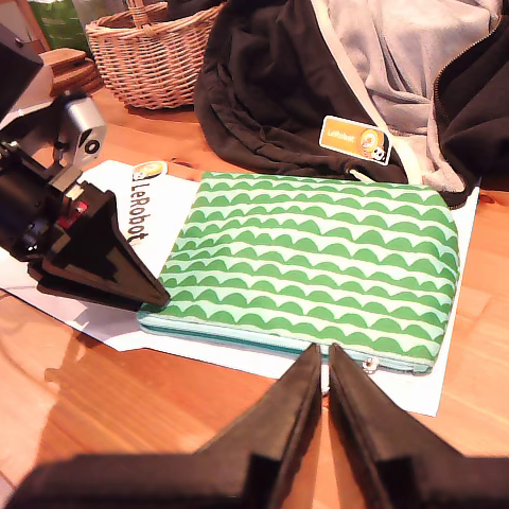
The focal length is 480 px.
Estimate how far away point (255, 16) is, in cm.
60.1
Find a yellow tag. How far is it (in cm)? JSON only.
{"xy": [346, 137], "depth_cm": 54.0}
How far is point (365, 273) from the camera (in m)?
0.326
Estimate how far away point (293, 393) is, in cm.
10.0
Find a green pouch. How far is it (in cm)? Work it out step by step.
Pixel: (282, 264)
Edges: (176, 241), (456, 285)
Size in the image = sqrt((456 - 176)^2 + (285 - 241)^2) = 283 px
True size: about 21.7 cm
Depth = focal length * true size / size in the image = 480 * 21.7 / 283 = 36.8 cm
